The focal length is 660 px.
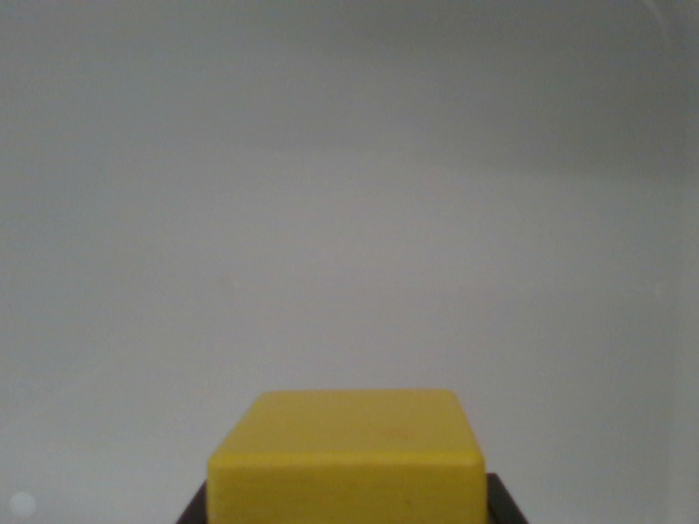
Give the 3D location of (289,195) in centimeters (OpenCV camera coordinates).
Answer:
(-3.6, -4.1, 37.5)

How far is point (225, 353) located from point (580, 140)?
229 mm

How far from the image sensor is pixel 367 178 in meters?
0.371

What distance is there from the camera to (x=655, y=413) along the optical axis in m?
0.365

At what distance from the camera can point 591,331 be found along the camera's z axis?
14.41 inches

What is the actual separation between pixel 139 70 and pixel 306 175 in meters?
0.111

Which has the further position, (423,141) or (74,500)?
(74,500)

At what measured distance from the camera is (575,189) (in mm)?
363

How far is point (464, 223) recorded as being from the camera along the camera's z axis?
0.368 m

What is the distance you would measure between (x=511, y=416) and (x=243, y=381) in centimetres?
15.3

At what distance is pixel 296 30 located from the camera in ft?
1.212

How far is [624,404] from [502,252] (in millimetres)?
105

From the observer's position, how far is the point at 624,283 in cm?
36.3

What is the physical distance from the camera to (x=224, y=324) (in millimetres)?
382

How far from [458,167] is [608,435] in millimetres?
168

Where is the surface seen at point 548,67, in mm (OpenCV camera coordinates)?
(104, -108, 360)

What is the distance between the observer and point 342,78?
369mm

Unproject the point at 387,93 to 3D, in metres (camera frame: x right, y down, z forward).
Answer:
(0.018, -0.097, 0.368)

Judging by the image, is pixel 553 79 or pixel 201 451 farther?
pixel 201 451

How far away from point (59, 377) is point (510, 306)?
0.262 metres
